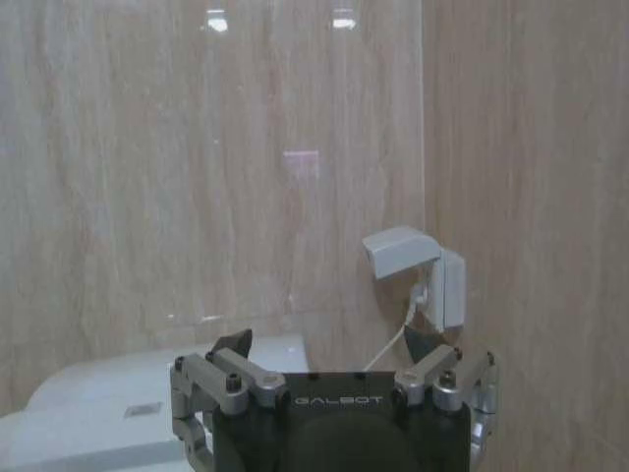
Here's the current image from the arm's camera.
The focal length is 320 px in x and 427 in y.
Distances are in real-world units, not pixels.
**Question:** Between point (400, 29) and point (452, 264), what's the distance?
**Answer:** Approx. 35.1 centimetres.

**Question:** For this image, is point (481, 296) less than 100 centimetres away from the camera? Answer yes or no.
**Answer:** Yes.

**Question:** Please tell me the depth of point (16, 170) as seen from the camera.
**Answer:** Approx. 55.8 centimetres.

